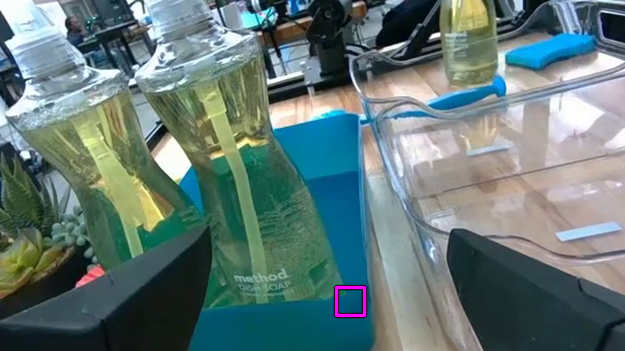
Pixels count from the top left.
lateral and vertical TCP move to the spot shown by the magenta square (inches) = 0.6 right, then 3.2 down
